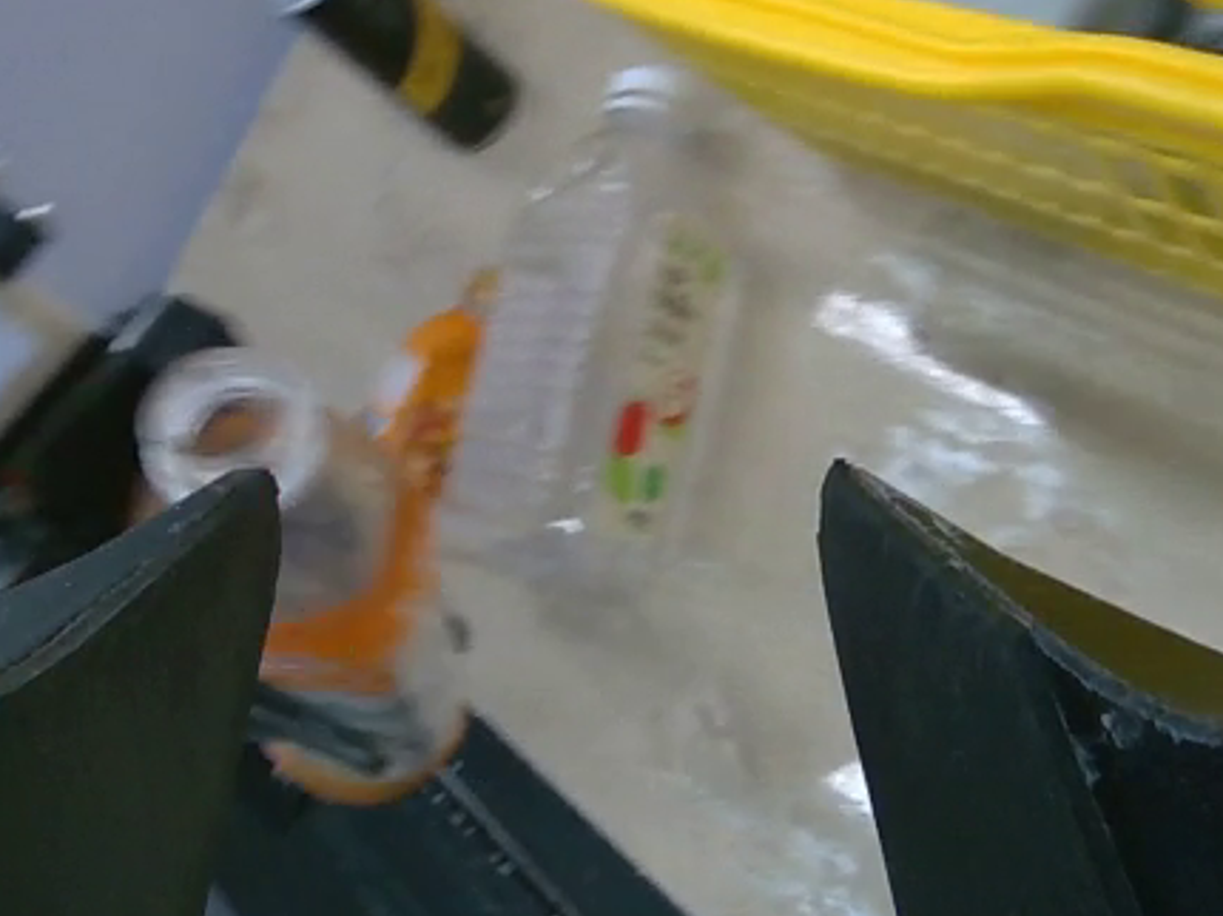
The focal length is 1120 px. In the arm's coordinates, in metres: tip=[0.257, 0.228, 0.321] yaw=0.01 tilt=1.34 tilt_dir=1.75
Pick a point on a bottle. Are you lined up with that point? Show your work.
Bottle: at (584, 419)
Where the gripper would land if it went straight down: (1089, 687)
Error right in the image ≈ -0.156 m
Error up in the image ≈ 0.109 m
Image right, in the arm's axes = (cos(yaw), sin(yaw)) = (cos(0.01), sin(0.01)) = (1.000, 0.010)
Image up, in the arm's axes = (-sin(yaw), cos(yaw)) = (-0.010, 1.000)
Move = error right · image right + error up · image up = -0.156 · (1.000, 0.010) + 0.109 · (-0.010, 1.000) = (-0.157, 0.107) m
Target = tip + move = (0.257, 0.228) + (-0.157, 0.107) = (0.100, 0.335) m
Distance to move = √((-0.157)² + 0.107²) = 0.190 m
Lined up (within 0.02 m)? 0.190 ≥ 0.02, so no
